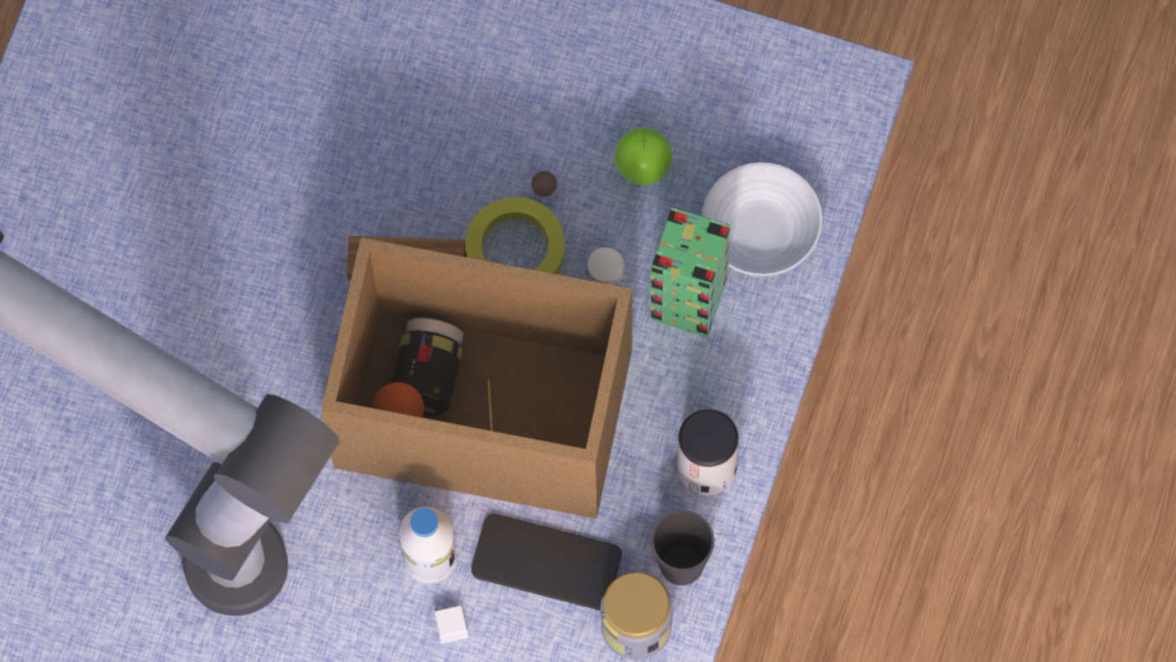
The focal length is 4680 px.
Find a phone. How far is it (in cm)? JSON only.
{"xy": [545, 561], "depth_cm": 518.0}
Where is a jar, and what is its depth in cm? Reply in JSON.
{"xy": [636, 616], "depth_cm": 506.3}
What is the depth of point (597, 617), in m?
5.169
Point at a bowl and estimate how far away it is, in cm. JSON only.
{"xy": [766, 218], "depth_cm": 530.8}
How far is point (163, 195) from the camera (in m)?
5.327
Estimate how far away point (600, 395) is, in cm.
501.8
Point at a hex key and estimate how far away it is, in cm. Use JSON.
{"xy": [490, 405], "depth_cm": 523.8}
